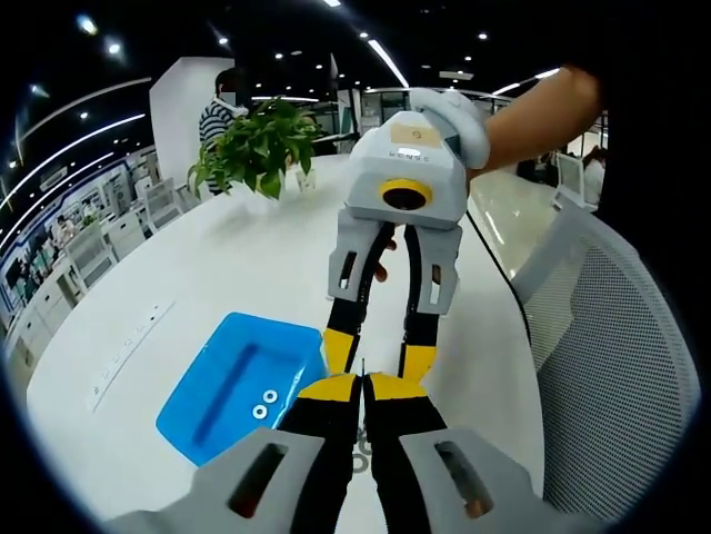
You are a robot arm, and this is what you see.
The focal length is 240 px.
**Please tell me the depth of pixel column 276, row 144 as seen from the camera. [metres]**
In this image, the depth of pixel column 276, row 144 is roughly 0.500 m.

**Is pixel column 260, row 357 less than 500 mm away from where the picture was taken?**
Yes

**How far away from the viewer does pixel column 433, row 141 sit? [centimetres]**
The distance from the camera to pixel column 433, row 141 is 10.1 cm.

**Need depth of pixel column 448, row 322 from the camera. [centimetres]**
Pixel column 448, row 322 is at a depth of 27.6 cm.

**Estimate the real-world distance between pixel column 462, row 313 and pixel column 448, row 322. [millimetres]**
The estimated distance from pixel column 448, row 322 to pixel column 462, row 313 is 27 mm.

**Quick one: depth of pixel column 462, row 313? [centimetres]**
Pixel column 462, row 313 appears at a camera distance of 28.5 cm.

